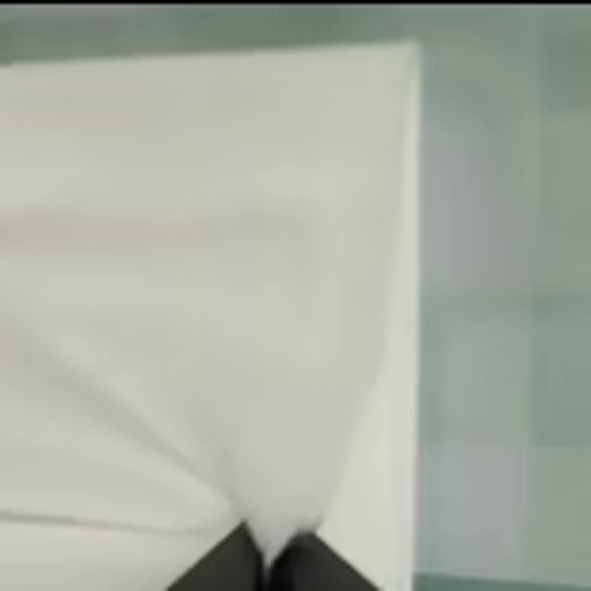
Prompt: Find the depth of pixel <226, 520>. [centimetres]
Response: The camera is 24.6 cm from pixel <226, 520>.

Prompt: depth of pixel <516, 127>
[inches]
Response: Pixel <516, 127> sits about 7.9 in away.

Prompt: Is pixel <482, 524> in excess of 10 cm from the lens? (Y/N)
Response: Y

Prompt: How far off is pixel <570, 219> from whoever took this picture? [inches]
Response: It's 8.0 in away.

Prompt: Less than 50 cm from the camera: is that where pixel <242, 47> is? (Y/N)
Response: Y

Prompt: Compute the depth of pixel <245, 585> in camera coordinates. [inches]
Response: The camera is 5.9 in from pixel <245, 585>.

